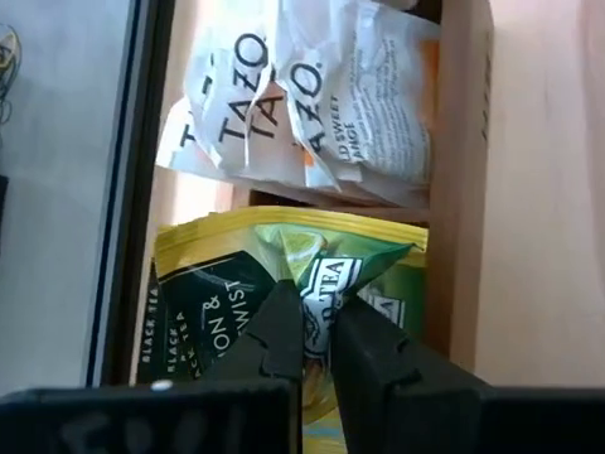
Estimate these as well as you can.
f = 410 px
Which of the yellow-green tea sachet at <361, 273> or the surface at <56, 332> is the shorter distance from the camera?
yellow-green tea sachet at <361, 273>
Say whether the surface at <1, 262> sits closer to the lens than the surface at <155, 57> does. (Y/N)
N.
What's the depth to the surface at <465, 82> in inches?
5.1
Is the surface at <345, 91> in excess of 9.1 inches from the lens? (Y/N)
N.
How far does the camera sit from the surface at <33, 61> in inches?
96.4
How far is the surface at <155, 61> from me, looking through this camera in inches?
10.8
